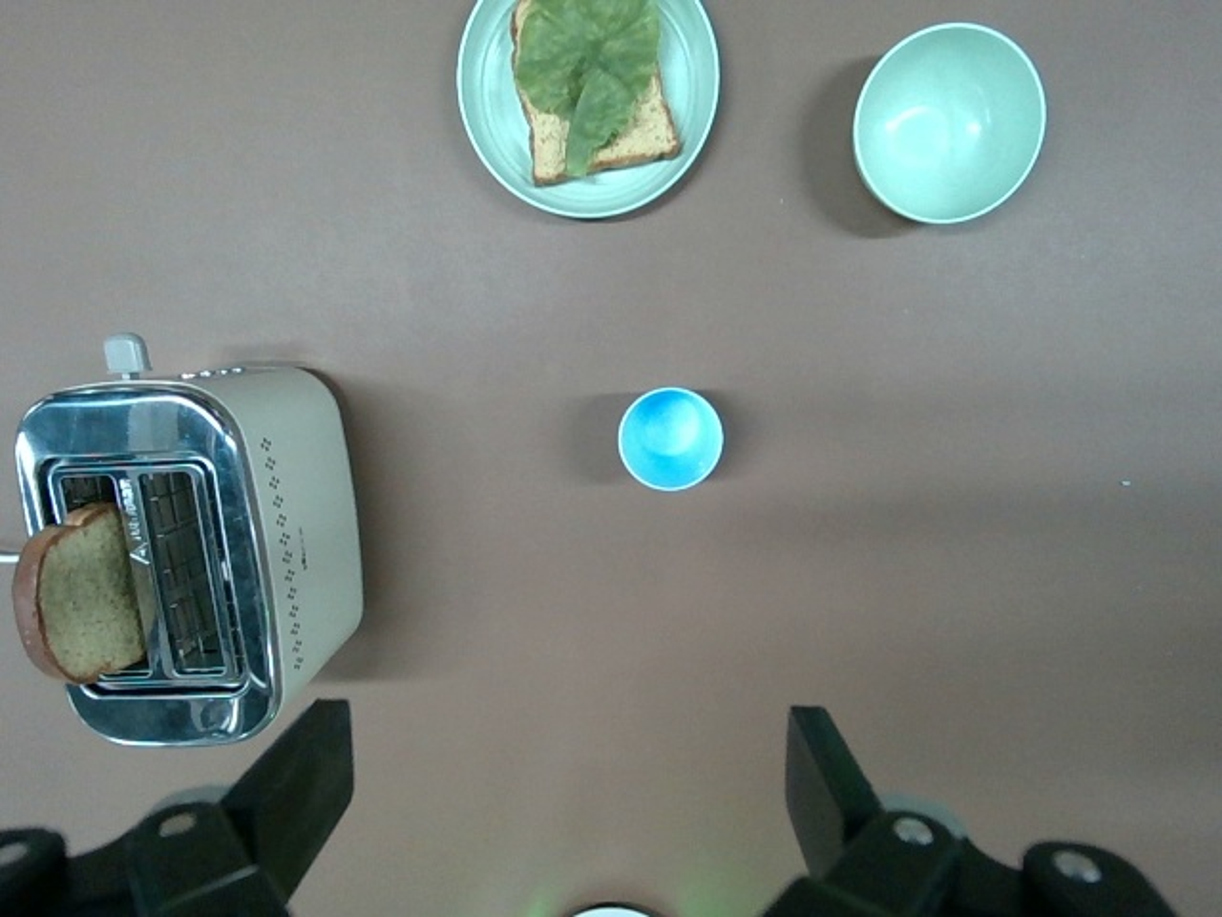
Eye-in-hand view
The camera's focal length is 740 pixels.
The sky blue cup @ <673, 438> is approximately 8 cm in width.
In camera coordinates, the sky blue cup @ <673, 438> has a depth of 63 cm.
